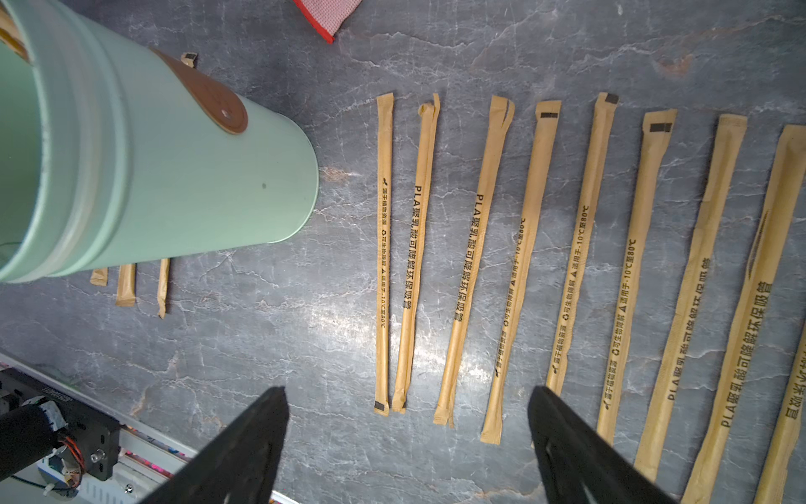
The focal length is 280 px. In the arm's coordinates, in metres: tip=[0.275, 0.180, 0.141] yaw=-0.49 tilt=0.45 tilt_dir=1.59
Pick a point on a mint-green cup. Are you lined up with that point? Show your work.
Mint-green cup: at (127, 181)
Going straight down, the gripper lands at: (443, 303)
Gap right in the image ≈ -0.108 m
Gap up in the image ≈ 0.071 m
Image right, in the arm's axes = (cos(yaw), sin(yaw)) = (cos(-0.49), sin(-0.49)) = (0.882, -0.471)
Image up, in the arm's axes = (-sin(yaw), cos(yaw)) = (0.471, 0.882)
Move = gap right · image right + gap up · image up = -0.108 · (0.882, -0.471) + 0.071 · (0.471, 0.882) = (-0.062, 0.113) m
Goal = tip + move = (0.275, 0.180) + (-0.062, 0.113) = (0.213, 0.293) m
Length of the move = √((-0.062)² + 0.113²) = 0.129 m
Lined up (within 0.02 m)? 0.129 ≥ 0.02, so no
